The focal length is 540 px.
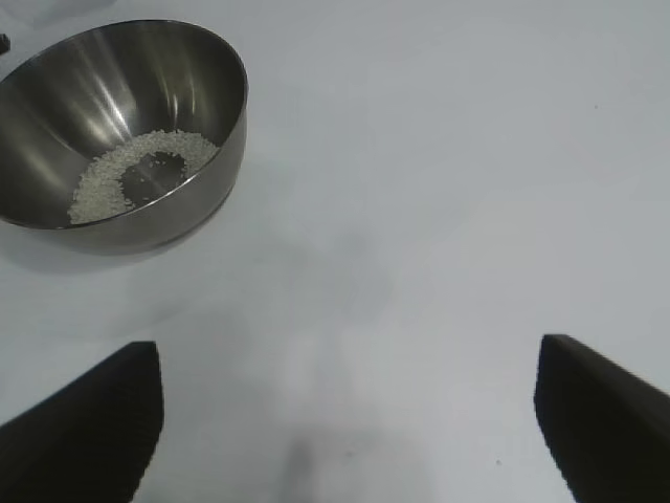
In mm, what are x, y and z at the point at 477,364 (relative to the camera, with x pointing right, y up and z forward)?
(91, -81, 350)

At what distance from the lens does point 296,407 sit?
1.108ft

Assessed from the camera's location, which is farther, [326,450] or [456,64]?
[456,64]

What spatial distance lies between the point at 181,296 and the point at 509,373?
232 mm

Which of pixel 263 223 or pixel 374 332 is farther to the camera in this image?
pixel 263 223

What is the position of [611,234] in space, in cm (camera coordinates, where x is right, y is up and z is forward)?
(20.6, 0.4, 40.8)

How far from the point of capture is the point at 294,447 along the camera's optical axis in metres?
0.323

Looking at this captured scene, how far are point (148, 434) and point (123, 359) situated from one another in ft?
0.063

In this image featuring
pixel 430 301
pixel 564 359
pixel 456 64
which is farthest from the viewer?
pixel 456 64

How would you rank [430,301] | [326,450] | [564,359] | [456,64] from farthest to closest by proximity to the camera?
[456,64]
[430,301]
[326,450]
[564,359]

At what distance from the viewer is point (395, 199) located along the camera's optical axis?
0.437 m

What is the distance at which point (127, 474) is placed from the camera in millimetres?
105

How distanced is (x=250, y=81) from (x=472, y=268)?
29.7 cm

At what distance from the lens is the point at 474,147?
1.540 ft

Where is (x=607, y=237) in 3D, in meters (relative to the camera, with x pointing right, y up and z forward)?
(0.202, 0.002, 0.406)

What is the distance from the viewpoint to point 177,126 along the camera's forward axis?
481mm

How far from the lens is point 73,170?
1.470 feet

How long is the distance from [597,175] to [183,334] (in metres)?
0.347

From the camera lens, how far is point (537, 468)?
311 mm

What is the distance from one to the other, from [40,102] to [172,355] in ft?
0.785

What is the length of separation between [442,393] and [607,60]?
0.390 m

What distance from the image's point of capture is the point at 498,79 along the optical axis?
52.4 cm

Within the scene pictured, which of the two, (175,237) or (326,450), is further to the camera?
(175,237)
